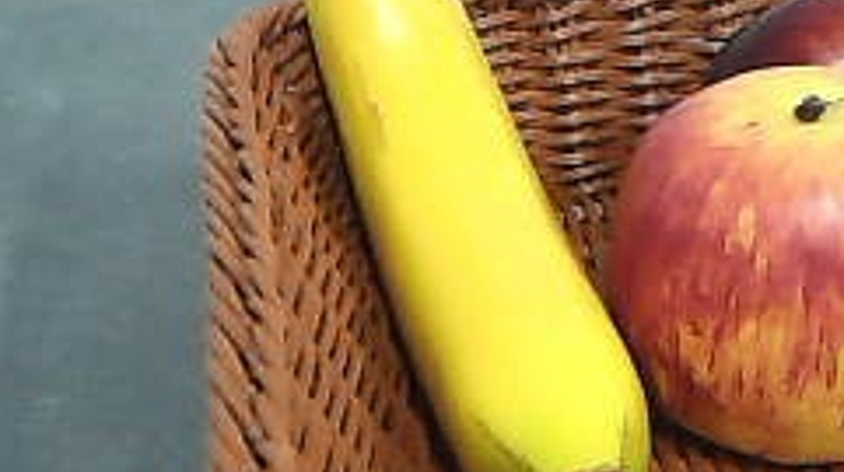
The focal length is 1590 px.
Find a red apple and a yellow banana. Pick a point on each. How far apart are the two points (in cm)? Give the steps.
Red apple: pixel (800, 239), depth ≈ 28.0 cm
Yellow banana: pixel (527, 368), depth ≈ 27.9 cm
Difference in the image plane ≈ 5.3 cm
Depth difference = 28.0 - 27.9 = 0.1 cm
Distance = √(difference in the image plane² + depth difference²) = √(5.3² + 0.1²) = 5.3 cm
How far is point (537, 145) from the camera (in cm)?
41.0
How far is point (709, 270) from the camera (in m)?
0.289
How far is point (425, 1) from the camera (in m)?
0.362
